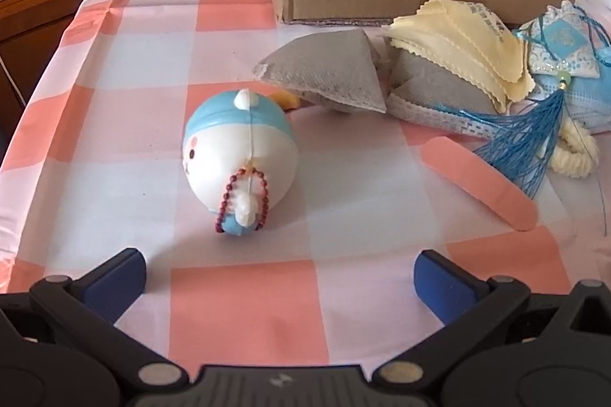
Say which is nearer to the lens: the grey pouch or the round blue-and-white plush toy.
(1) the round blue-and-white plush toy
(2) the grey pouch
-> (1)
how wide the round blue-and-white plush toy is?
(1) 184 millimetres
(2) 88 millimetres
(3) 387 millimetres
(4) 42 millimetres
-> (4)
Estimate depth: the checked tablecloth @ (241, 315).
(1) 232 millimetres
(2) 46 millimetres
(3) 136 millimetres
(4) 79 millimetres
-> (3)
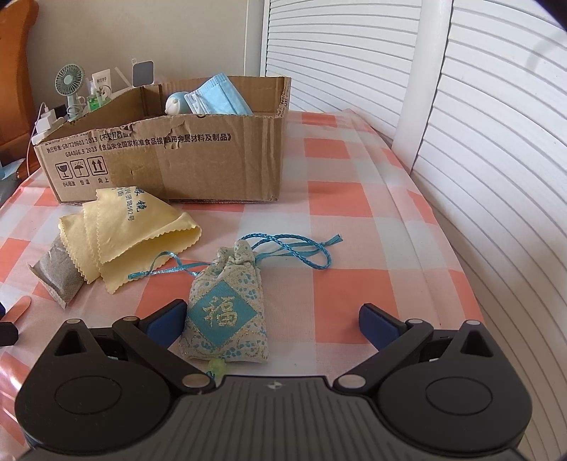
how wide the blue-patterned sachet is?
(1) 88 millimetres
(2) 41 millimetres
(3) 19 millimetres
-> (2)
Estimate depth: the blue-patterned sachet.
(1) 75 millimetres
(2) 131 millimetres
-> (2)
